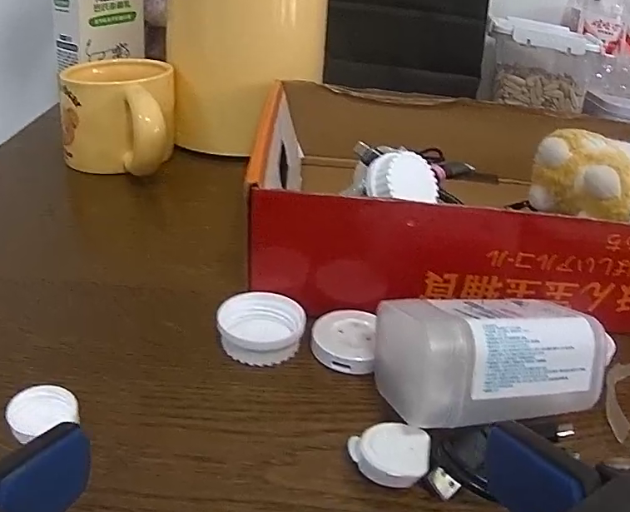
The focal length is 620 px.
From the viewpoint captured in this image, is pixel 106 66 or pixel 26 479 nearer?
pixel 26 479

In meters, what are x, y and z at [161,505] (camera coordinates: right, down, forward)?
(-0.055, 0.091, 0.208)

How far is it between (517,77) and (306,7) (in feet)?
0.81

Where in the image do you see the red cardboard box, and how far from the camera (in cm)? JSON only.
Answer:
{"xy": [459, 266], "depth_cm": 30.0}

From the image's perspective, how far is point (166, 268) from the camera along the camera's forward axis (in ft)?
1.16

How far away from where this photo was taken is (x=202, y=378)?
0.894ft

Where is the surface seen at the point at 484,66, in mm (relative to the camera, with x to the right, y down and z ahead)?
(184, -205, 634)

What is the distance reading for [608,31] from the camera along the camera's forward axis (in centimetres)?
64.6

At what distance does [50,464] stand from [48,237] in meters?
0.30

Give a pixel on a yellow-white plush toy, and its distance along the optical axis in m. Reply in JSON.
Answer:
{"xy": [601, 183], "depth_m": 0.316}

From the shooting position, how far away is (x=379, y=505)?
0.709 feet

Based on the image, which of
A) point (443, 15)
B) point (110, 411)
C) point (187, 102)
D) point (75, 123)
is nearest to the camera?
point (110, 411)

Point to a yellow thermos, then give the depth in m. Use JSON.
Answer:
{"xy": [247, 9], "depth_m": 0.460}

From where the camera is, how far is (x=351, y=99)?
0.48m

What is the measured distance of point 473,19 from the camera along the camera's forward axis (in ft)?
1.93

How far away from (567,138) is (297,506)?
26.9cm

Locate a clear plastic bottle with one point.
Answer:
[484,359]

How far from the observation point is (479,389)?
8.57 inches

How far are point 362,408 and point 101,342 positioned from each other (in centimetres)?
12.9

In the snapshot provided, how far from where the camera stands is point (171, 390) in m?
0.26

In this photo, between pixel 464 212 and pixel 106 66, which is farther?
pixel 106 66
